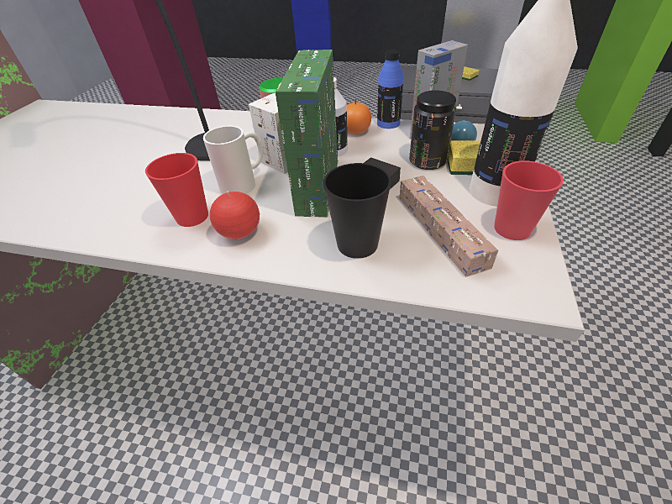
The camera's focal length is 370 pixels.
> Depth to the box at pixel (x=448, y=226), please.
Somewhere near 530 millimeters.
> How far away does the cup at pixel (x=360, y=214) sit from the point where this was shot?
It's about 473 millimeters away.
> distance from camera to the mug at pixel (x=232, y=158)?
The mug at pixel (x=232, y=158) sits about 620 millimeters away.
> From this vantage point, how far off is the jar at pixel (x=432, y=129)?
It's roughly 644 millimeters from the lens.
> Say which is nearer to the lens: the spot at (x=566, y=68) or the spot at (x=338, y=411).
the spot at (x=566, y=68)
